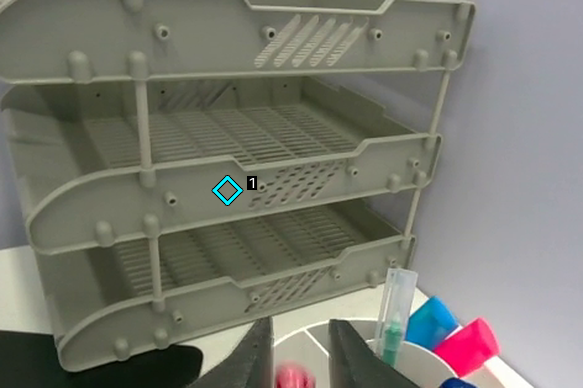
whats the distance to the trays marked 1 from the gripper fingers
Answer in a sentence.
That's about 20.7 cm.
